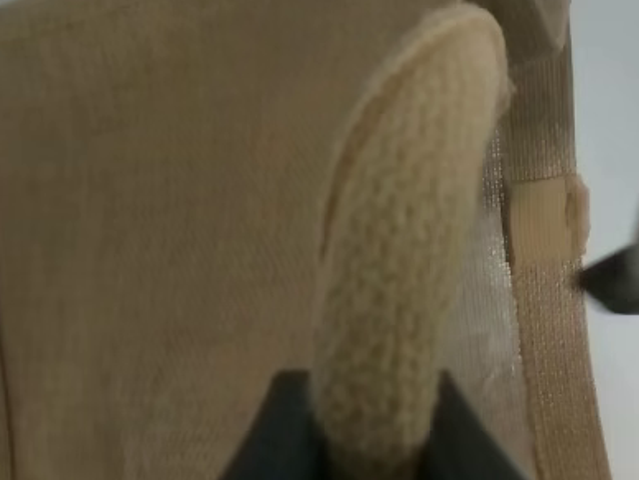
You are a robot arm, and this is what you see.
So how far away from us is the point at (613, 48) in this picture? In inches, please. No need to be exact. Approximately 18 inches.
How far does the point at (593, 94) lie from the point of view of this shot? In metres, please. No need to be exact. Looks like 0.45 metres.
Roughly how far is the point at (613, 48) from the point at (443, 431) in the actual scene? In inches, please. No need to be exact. About 15 inches apart.
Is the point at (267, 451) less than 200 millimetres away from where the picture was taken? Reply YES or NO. YES
